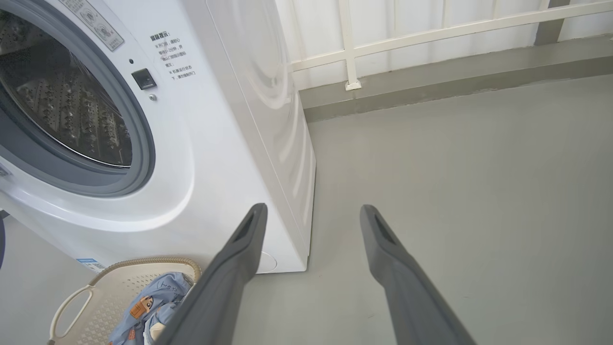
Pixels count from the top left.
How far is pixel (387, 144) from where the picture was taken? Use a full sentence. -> From where the picture was taken, pixel (387, 144) is about 79.9 centimetres away.
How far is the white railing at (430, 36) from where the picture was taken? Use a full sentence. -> From where the picture was taken, the white railing at (430, 36) is about 89.2 centimetres away.
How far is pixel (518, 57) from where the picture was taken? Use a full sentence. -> From where the picture was taken, pixel (518, 57) is about 88.3 centimetres away.
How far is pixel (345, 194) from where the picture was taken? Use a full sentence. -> From where the picture was taken, pixel (345, 194) is about 68.5 centimetres away.
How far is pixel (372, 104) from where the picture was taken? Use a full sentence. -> From where the picture was taken, pixel (372, 104) is about 95.2 centimetres away.
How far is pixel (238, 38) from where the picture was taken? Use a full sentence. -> From where the picture was taken, pixel (238, 38) is about 32.5 centimetres away.
